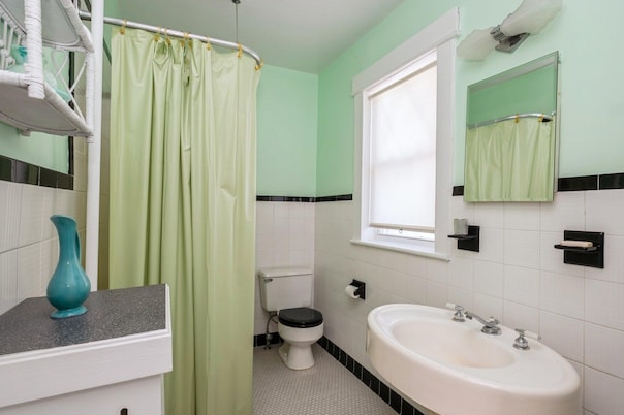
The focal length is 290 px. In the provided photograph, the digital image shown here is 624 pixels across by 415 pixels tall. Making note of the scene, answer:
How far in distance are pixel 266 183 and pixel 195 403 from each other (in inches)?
64.2

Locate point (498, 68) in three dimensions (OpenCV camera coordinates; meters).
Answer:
(0.79, -0.59, 1.25)

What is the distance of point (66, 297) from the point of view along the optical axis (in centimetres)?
68

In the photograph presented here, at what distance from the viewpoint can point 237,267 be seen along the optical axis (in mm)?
1574

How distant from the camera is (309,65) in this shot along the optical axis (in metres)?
2.53

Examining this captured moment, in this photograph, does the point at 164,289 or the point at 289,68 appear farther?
the point at 289,68

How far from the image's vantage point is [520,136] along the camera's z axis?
3.74 feet

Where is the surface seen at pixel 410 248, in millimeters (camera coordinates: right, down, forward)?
(576, 239, 1694)

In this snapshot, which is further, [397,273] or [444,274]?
[397,273]

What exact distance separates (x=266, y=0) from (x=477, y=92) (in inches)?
51.9

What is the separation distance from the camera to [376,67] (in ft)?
6.29

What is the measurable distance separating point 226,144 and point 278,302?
1.41 metres

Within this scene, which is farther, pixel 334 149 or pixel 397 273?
pixel 334 149

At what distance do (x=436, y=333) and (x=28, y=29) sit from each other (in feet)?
4.93

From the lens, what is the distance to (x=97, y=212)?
1.13 meters

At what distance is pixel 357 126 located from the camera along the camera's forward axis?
211 centimetres

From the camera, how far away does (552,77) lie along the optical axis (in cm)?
106

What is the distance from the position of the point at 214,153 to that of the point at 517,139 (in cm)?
135

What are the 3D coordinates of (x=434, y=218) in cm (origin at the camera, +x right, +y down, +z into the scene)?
(67, 6, 159)

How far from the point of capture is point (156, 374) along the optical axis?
1.89ft

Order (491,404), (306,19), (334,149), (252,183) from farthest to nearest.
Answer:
(334,149), (306,19), (252,183), (491,404)

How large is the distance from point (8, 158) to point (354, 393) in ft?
6.70

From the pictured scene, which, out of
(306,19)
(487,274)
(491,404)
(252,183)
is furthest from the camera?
(306,19)
